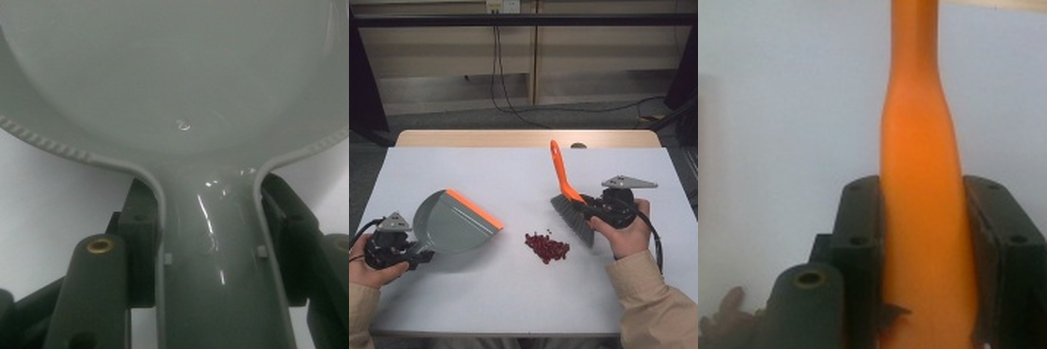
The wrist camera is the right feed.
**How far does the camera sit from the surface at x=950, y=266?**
8.4 centimeters

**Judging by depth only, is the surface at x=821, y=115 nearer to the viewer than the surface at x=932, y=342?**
No

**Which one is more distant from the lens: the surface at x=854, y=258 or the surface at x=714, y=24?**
The surface at x=714, y=24

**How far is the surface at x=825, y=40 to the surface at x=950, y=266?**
31.9 centimeters

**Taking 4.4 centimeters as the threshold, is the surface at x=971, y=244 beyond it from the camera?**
Yes

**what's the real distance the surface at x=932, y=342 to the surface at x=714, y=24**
45.1 centimeters

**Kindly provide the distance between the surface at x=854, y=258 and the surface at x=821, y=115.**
22.9 centimeters

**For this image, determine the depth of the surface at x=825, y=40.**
36.8 centimeters

